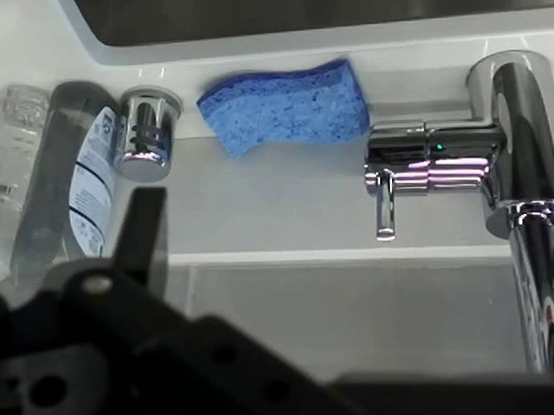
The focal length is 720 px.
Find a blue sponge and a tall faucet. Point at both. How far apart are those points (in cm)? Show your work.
Blue sponge: at (263, 107), depth: about 50.4 cm
Tall faucet: at (496, 154), depth: about 43.6 cm
Difference in the image plane: about 14.0 cm
Depth difference = 50.4 - 43.6 = 6.8 cm
Straight-line distance = sqrt(difference in the image plane^2 + depth difference^2) = sqrt(14.0^2 + 6.8^2) = 15.6 cm
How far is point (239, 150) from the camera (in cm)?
53.9
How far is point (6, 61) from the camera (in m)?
0.509
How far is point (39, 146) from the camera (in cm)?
50.3
